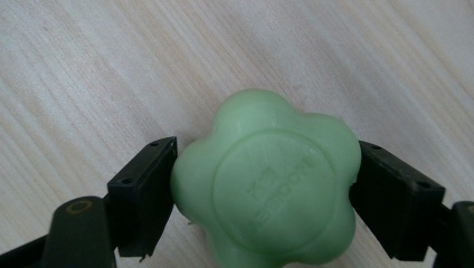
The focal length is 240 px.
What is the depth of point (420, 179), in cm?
6.4
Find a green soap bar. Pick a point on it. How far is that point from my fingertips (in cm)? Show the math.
Where the fingertips would meet: at (255, 148), depth: about 11.2 cm
Green soap bar: at (264, 175), depth: about 6.3 cm
Forward = object depth - fingertip depth = 6.3 - 11.2 = -4.9 cm
Right of the fingertips: about -0.2 cm
Down from the fingertips: about 0.4 cm
Total distance = sqrt(forward^2 + right^2 + down^2) = sqrt((-4.9)^2 + (-0.2)^2 + 0.4^2) = 4.9 cm
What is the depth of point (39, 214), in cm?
10.8
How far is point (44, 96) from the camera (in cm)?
10.5
